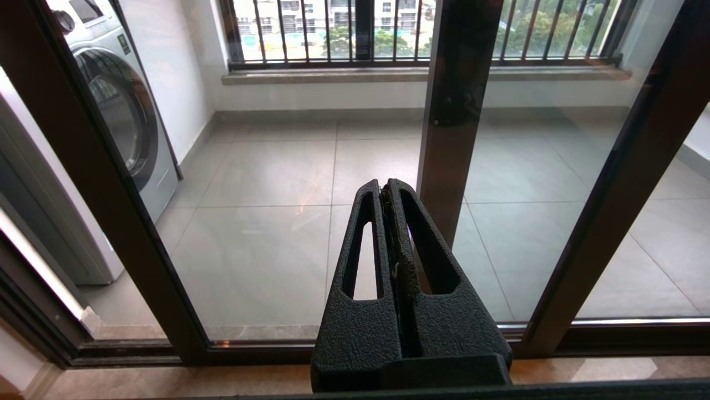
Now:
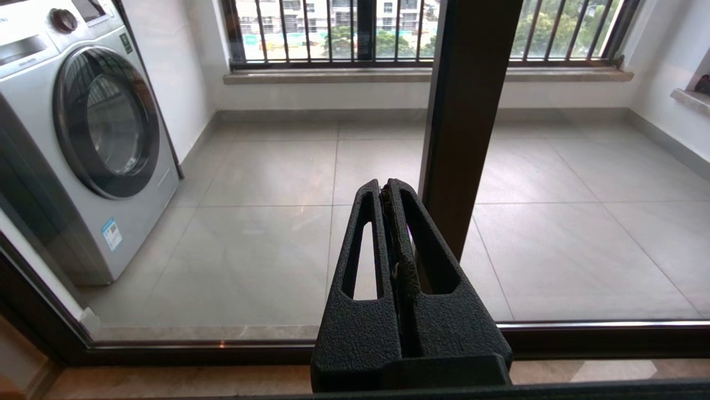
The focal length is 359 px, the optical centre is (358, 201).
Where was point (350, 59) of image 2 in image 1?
[349, 59]
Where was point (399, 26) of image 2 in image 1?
[397, 26]
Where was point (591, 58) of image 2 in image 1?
[590, 56]
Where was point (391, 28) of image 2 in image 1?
[390, 27]
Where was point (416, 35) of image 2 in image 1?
[415, 34]
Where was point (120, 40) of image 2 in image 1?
[118, 41]
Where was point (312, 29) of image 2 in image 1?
[310, 29]
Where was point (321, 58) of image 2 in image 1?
[320, 58]
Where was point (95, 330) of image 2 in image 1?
[96, 329]
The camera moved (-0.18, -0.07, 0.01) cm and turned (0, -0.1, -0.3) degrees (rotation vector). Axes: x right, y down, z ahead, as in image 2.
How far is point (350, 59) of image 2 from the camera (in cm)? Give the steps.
Same point in image 1: (349, 59)
Lens distortion: small
Without the rotation = (349, 59) rotated by (0, 0.1, 0.3) degrees = (350, 59)
Shift in x = 350 - 350 = 0 px, too small to triangulate
Depth by eye: about 225.0 cm
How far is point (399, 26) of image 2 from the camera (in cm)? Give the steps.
Same point in image 1: (397, 26)
Lens distortion: small
Without the rotation = (397, 26) rotated by (0, 0.1, 0.3) degrees = (399, 26)
Shift in x = 399 - 399 = 0 px, too small to triangulate
Depth by eye: about 209.9 cm
